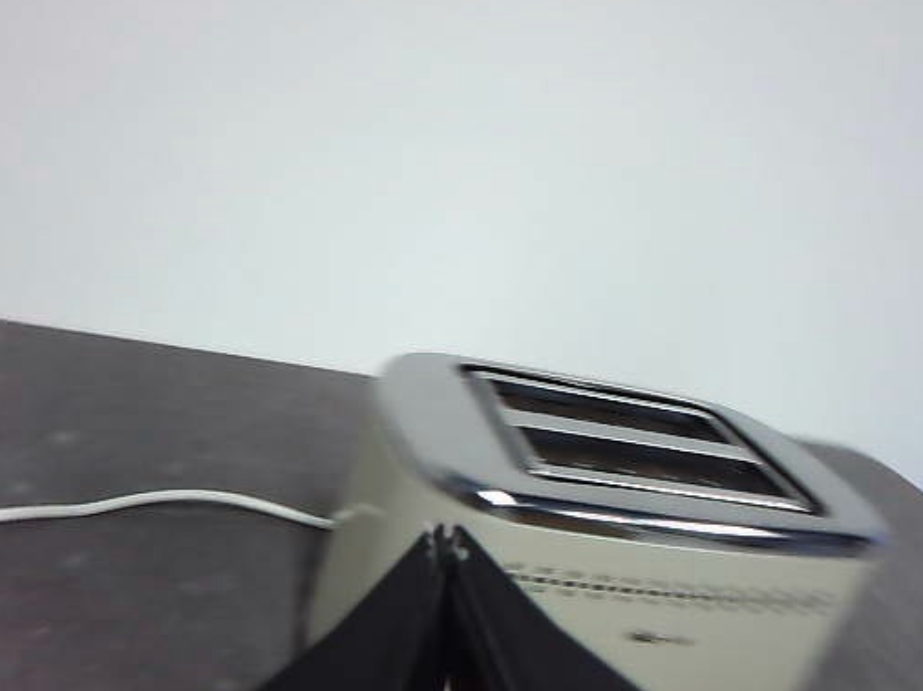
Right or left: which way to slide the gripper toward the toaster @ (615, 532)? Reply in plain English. It's right for the toaster @ (615, 532).
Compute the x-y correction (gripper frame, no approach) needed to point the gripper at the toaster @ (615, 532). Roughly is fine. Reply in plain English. You'd move 7 cm right and 10 cm down.
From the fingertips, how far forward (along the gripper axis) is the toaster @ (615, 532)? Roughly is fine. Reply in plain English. Looks like 17 cm.
